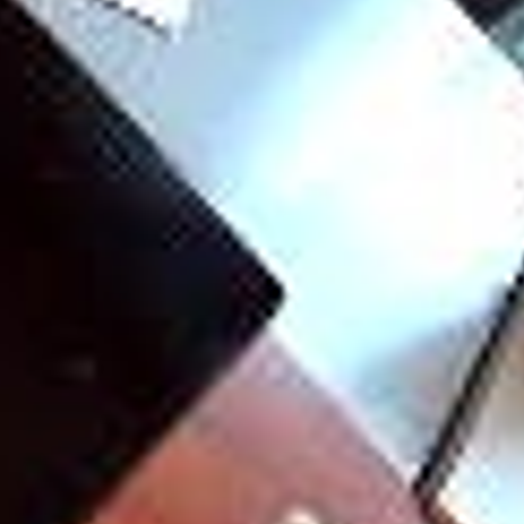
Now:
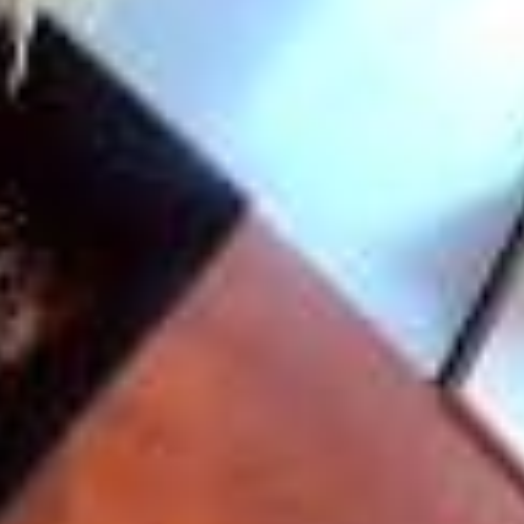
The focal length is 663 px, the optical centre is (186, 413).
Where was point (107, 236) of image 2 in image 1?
[141, 325]
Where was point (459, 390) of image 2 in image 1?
[434, 501]
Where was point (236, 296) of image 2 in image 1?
[244, 396]
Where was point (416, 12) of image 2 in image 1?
[399, 150]
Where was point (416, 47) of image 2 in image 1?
[398, 181]
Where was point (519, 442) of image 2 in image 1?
out of view
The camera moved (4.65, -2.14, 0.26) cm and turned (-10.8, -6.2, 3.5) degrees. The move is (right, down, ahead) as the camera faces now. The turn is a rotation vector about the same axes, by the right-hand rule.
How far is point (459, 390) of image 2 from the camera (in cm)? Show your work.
In image 1: (434, 501)
Lens distortion: too large to triangulate
Estimated depth ≈ 47.6 cm
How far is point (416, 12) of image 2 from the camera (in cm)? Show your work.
In image 1: (399, 150)
Lens distortion: too large to triangulate
Estimated depth ≈ 54.6 cm
